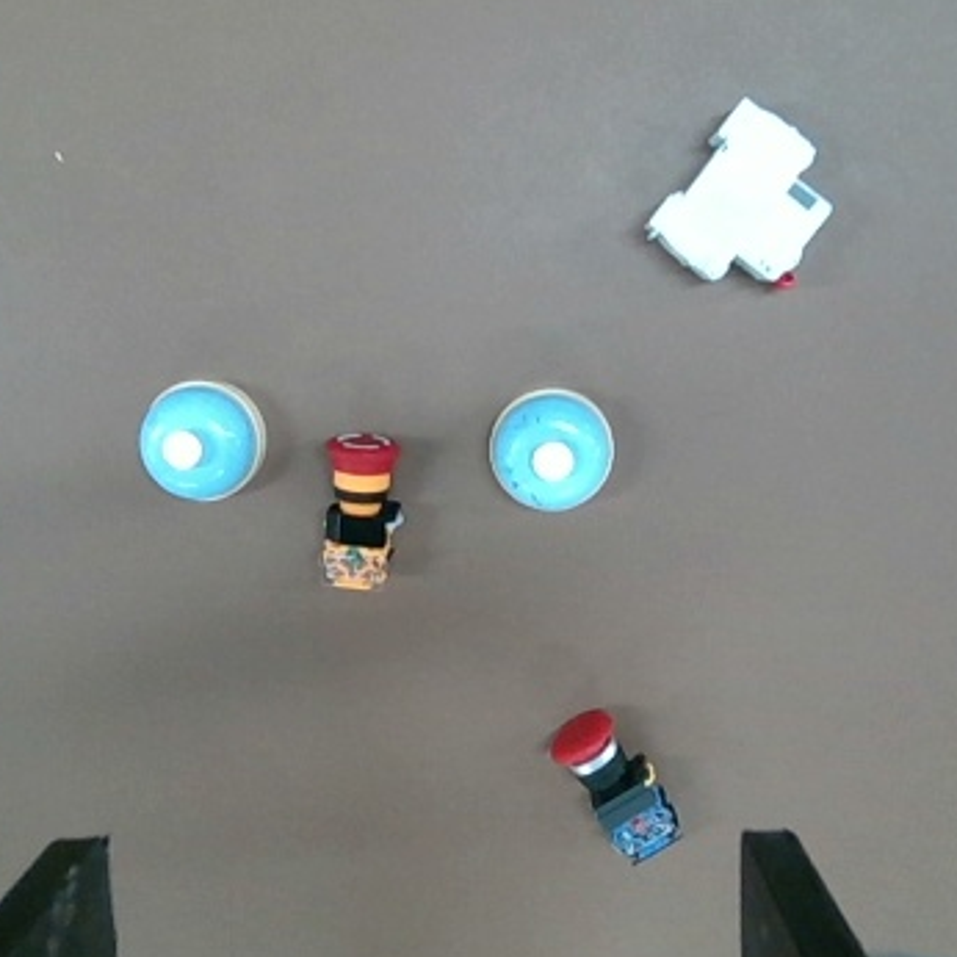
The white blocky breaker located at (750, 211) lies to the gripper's right.
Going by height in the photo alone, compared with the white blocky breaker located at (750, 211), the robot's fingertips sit lower.
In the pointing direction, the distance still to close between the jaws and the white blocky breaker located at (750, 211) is 36.1 cm.
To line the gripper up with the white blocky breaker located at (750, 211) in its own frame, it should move 13.5 cm to the right and 13.8 cm up.
